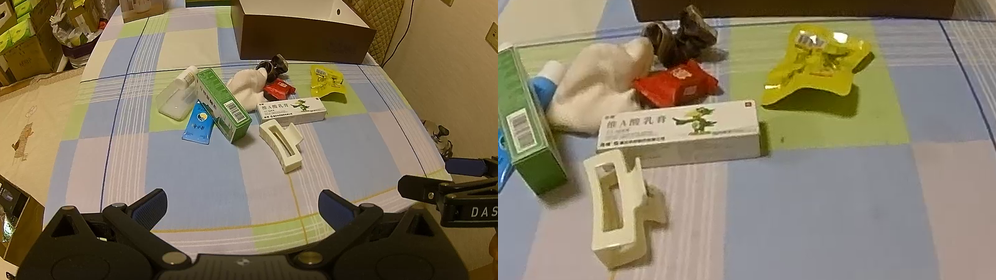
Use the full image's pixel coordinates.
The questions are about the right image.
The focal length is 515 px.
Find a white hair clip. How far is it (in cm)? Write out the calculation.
Location: (621, 208)
Endpoints: (622, 152), (632, 265)
Span in pixels = √((632 − 622)² + (265 − 152)²) = 113 px
Real span ≈ 8.3 cm
Depth = focal length × real span / span in pixels = 515 × 8.3 / 113 = 37.8 cm
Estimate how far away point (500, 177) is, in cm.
41.1
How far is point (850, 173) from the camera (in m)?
0.372
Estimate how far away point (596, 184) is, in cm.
36.1
